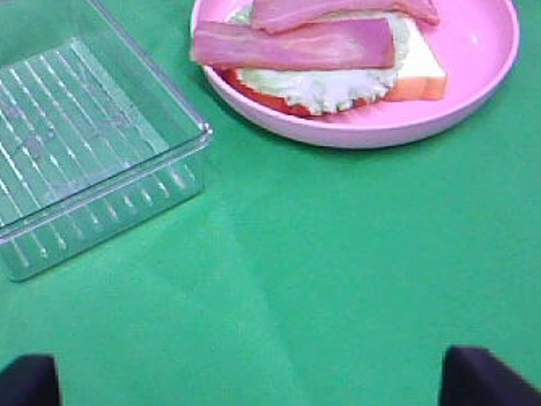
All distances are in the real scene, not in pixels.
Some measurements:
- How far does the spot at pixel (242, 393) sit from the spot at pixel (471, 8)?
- ~0.319 m
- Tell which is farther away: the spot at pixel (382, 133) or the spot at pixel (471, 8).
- The spot at pixel (471, 8)
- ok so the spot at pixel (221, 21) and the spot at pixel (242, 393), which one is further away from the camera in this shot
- The spot at pixel (221, 21)
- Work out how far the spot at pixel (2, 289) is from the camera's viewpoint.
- ~0.425 m
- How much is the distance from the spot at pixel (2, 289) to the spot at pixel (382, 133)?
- ~0.229 m
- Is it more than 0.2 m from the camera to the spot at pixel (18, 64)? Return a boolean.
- True
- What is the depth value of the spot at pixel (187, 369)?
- ~0.396 m
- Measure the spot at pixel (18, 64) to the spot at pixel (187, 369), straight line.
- ~0.265 m
